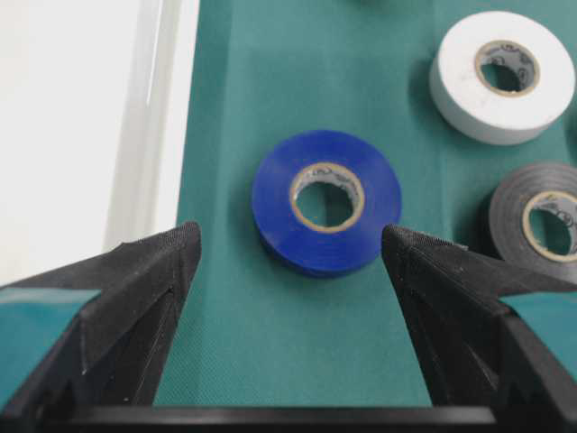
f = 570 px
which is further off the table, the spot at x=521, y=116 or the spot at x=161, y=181 It's the spot at x=161, y=181.
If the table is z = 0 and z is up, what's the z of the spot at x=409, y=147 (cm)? Its height is 0.0 centimeters.
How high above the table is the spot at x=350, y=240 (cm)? Its height is 1.7 centimeters.
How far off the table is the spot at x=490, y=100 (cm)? Its height is 1.9 centimeters.
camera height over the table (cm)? The camera is at 27.6 centimeters.
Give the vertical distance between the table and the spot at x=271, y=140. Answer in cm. Its height is 0.0 centimeters.
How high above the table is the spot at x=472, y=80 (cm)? Its height is 1.9 centimeters.
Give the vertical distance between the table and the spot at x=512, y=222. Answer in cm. It's 1.8 centimeters up.
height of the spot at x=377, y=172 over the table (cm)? It's 1.7 centimeters up.
